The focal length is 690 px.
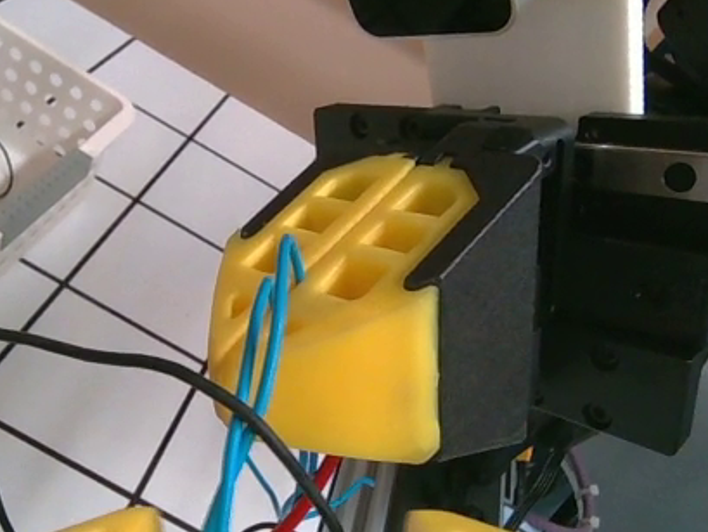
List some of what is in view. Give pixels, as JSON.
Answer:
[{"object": "cables", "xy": [238, 461]}]

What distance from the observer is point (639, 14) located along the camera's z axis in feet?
0.484

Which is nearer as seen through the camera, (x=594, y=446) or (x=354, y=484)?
(x=354, y=484)

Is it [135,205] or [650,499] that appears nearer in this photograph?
[135,205]

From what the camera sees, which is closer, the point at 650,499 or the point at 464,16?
the point at 464,16

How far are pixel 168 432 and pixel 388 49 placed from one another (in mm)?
427

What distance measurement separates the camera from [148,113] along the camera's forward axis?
0.551 meters

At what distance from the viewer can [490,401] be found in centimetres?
13.4

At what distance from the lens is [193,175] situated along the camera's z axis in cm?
52.7

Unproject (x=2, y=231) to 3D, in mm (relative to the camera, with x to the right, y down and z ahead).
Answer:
(-164, -16, 303)

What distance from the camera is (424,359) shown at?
0.115m

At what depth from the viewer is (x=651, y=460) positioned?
571 mm

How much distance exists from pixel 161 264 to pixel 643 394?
354 mm

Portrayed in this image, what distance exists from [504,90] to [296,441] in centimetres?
9.8

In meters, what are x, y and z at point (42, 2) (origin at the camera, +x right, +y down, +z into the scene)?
(-0.274, -0.232, 0.581)

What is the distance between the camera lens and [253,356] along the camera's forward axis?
0.113 m

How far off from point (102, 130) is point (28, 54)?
8.3cm

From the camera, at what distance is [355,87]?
0.677 metres
